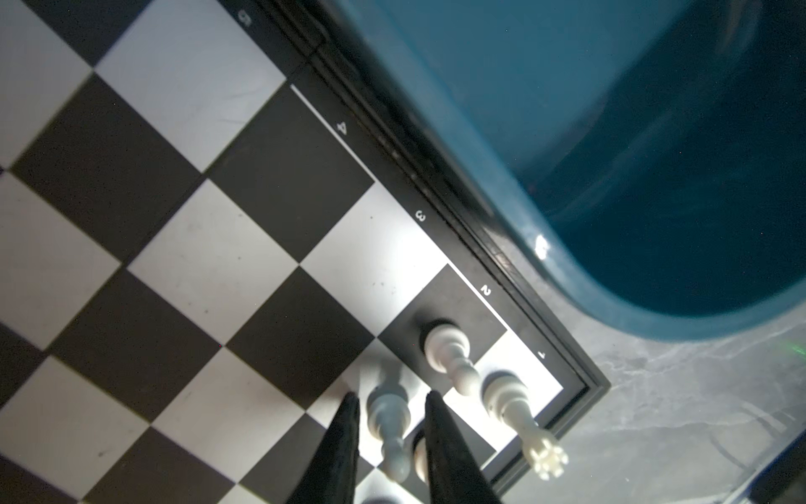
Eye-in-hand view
After going 0.95in forward, am I still short of the dark blue tray located at (611, 130)?
=> yes
Are the gripper and the white rook located at (510, 401) aligned to within 0.72in?
=> no
The dark blue tray located at (611, 130) left of the gripper?
=> no
How long is a straight line from the fingertips to the white pawn located at (388, 415) (inches)?
=> 0.2
